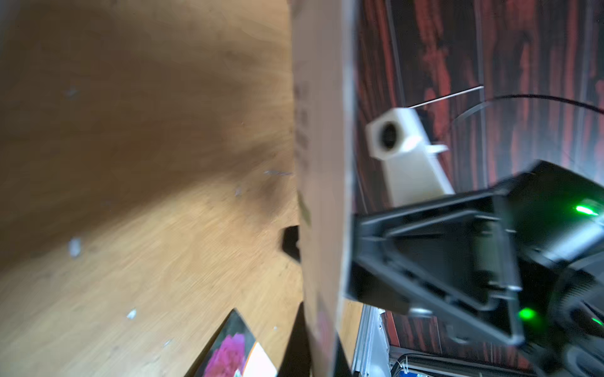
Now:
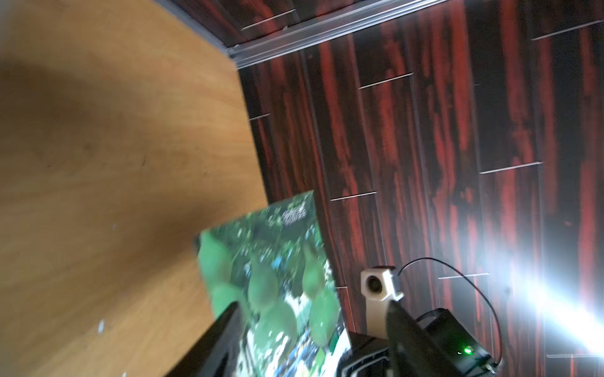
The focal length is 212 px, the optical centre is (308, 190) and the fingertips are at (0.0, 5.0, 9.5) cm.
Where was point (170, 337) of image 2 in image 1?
[200, 267]
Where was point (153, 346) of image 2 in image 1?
[175, 277]
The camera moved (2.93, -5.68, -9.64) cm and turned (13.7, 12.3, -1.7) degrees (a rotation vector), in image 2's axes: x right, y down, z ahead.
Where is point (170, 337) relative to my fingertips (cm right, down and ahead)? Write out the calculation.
Same point in image 1: (200, 267)
Lens distortion: small
Corrected for the turn = (200, 267) rotated by (-13.7, -12.3, 1.7) degrees = (108, 346)
Shift in x = 108 - 170 = -62 px
Pixels from centre = 108 - 308 = -200 px
Depth = (focal length * move right - pixels from centre * move ahead) / shift = (212 * 2.93 - (-200) * (-9.64)) / (-62) = (621.16 - 1928) / (-62) = -1306.84 / (-62) = 21.1 cm
Right of the camera: about -13.8 cm
Down from the camera: about 13.8 cm
Offset = (right, down, depth) - fingertips = (-13.8, 13.8, 21.1) - (0.0, 5.0, 9.5) = (-13.8, 8.8, 11.6) cm
If I closed now, would that point be between the fingertips? no
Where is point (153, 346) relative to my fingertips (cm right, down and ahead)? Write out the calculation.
Same point in image 1: (175, 277)
Lens distortion: small
Corrected for the turn = (175, 277) rotated by (-13.7, -12.3, 1.7) degrees = (64, 365)
Shift in x = 64 - 153 = -89 px
Pixels from centre = 64 - 308 = -244 px
Depth = (focal length * move right - pixels from centre * move ahead) / shift = (212 * 2.93 - (-244) * (-9.64)) / (-89) = (621.16 - 2352.16) / (-89) = -1731 / (-89) = 19.4 cm
Right of the camera: about -14.3 cm
Down from the camera: about 13.4 cm
Offset = (right, down, depth) - fingertips = (-14.3, 13.4, 19.4) - (0.0, 5.0, 9.5) = (-14.3, 8.4, 9.9) cm
If I closed now, would that point be between the fingertips? no
